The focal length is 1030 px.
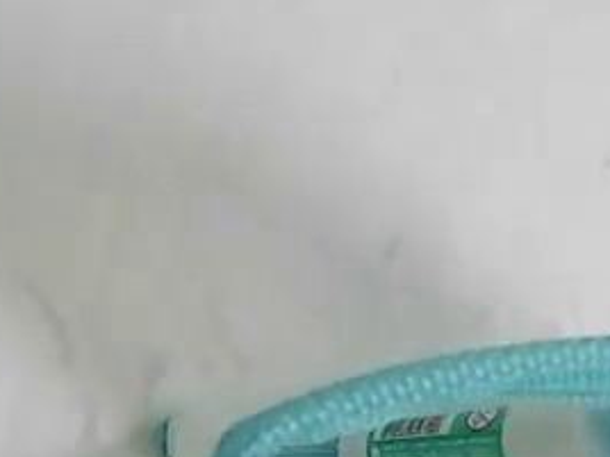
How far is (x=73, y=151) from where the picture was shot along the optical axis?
0.308 meters

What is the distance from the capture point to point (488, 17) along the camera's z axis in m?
0.330

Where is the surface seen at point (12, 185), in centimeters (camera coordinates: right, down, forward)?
(-8.7, -1.3, 30.4)

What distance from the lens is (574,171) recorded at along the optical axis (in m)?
0.322

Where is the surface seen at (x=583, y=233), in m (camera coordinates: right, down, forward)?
(0.085, 0.002, 0.318)

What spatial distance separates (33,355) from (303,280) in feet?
0.271

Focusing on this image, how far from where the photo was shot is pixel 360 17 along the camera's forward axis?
12.85 inches

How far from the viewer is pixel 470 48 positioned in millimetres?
328

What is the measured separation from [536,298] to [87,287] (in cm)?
13.4

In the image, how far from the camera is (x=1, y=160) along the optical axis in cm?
30.5

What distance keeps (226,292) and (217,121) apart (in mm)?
53

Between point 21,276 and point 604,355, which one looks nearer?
point 604,355

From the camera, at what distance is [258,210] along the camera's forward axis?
311 mm

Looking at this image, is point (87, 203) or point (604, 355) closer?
point (604, 355)

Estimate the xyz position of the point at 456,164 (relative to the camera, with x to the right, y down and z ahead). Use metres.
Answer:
(0.046, -0.019, 0.320)

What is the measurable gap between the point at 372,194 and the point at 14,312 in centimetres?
11.2

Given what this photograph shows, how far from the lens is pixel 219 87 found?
0.317 m

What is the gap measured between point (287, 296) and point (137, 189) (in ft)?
0.181

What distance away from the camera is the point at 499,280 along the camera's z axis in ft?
1.026

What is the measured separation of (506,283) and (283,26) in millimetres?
104
